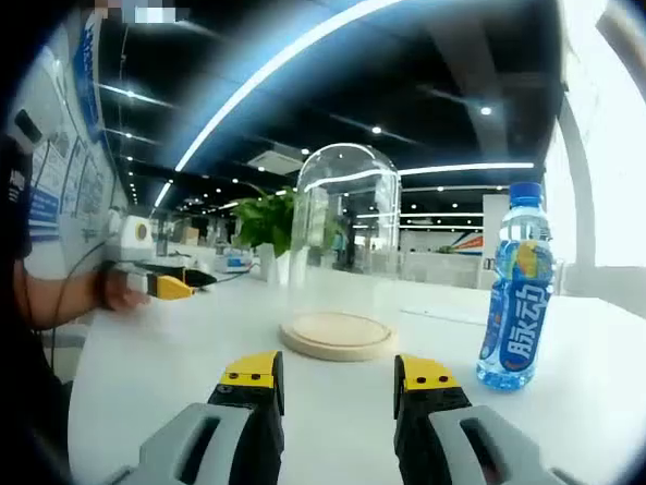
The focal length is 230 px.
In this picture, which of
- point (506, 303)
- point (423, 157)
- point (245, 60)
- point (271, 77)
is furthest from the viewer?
point (423, 157)

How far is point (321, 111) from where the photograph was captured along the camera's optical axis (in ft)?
9.370

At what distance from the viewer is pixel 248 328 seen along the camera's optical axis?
310 millimetres

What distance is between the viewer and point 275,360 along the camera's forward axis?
0.304 ft

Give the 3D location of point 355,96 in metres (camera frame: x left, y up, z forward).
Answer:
(-0.382, 1.855, 2.499)

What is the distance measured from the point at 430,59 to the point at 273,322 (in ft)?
8.874

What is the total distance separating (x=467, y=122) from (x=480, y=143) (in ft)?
1.848

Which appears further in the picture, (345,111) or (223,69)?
(345,111)

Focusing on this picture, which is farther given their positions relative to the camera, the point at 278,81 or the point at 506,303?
the point at 278,81

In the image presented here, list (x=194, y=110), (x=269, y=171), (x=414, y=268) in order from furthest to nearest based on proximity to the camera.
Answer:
(x=269, y=171)
(x=194, y=110)
(x=414, y=268)

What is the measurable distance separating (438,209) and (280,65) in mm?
4437

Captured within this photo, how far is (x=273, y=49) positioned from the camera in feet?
5.735

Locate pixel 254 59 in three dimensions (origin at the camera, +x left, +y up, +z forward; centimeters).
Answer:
(79.8, 199.7, 186.9)

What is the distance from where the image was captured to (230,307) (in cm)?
40.2

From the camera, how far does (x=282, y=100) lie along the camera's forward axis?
2673 mm

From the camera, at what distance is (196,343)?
223mm

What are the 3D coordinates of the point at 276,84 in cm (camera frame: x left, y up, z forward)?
(62.3, 196.9, 236.9)

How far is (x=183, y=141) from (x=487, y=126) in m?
4.983

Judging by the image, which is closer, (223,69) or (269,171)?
(223,69)

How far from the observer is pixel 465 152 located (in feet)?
10.080

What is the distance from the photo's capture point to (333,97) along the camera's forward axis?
2.568 metres

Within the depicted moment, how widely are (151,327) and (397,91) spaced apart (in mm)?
3020

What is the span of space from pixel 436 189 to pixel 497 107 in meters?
2.522
